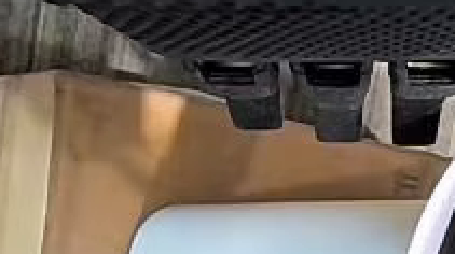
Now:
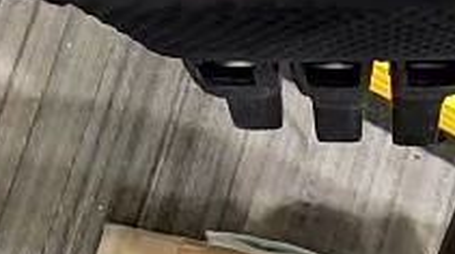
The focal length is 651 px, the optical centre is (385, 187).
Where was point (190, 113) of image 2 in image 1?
out of view
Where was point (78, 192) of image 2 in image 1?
out of view
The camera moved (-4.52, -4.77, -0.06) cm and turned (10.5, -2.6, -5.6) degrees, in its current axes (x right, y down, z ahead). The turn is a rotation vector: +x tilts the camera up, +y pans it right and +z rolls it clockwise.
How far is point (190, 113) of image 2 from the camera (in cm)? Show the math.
Same point in image 1: out of view, so can't triangulate
Depth by eye ≈ 57.9 cm
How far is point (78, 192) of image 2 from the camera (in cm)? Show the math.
Same point in image 1: out of view, so can't triangulate
Depth by eye ≈ 52.7 cm
